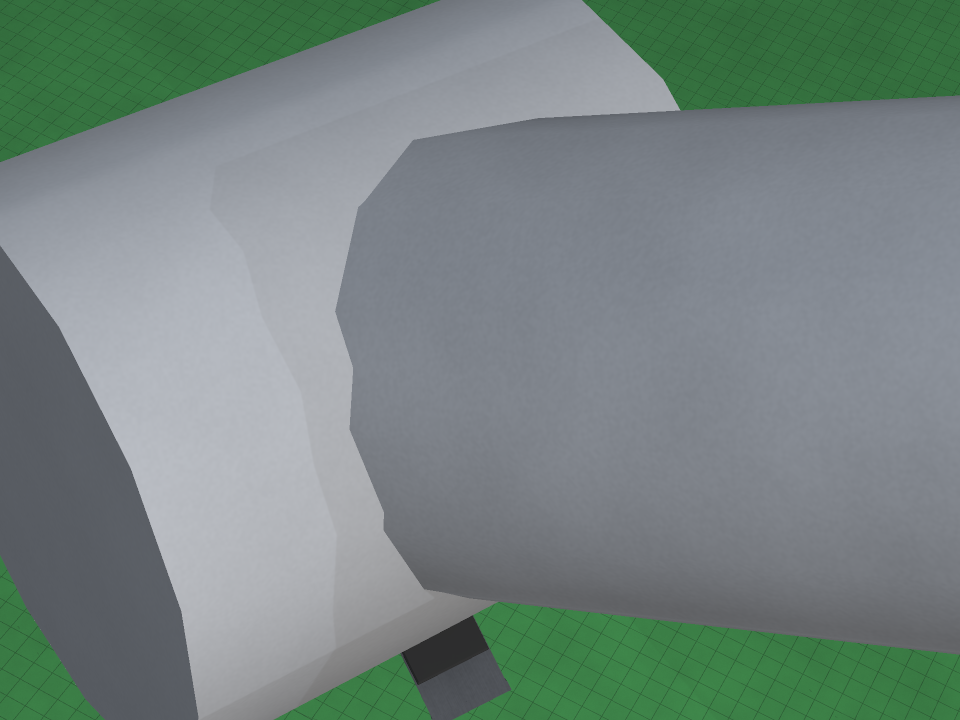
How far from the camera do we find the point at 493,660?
50.2 cm

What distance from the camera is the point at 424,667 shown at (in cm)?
49.5

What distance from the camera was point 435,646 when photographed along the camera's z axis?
0.496 metres

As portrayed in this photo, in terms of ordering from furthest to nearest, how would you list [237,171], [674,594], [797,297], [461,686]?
[461,686]
[237,171]
[674,594]
[797,297]

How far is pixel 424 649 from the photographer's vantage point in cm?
49.6

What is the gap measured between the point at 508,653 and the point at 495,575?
1.246 metres

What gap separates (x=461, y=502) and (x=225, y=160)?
0.059m

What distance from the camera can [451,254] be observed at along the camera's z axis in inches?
11.07

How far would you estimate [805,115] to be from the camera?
27.2cm

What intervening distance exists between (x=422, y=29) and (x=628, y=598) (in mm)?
99

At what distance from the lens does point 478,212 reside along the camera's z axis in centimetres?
28.2

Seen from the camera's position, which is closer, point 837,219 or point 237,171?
point 837,219

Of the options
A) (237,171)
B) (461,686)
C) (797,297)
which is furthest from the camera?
(461,686)

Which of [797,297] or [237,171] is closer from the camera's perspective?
[797,297]

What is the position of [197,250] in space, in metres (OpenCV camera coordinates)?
(-0.038, -0.015, 0.286)

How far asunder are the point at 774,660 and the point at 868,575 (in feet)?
4.323

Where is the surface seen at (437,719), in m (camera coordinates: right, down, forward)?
(-0.010, 0.084, 0.499)

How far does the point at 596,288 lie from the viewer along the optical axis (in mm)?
265

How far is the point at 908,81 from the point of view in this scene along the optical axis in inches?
78.16

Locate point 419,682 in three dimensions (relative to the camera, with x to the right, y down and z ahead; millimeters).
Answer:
(-14, 75, 495)

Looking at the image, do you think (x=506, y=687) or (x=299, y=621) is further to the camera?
(x=506, y=687)

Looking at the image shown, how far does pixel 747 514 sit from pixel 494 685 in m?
0.254
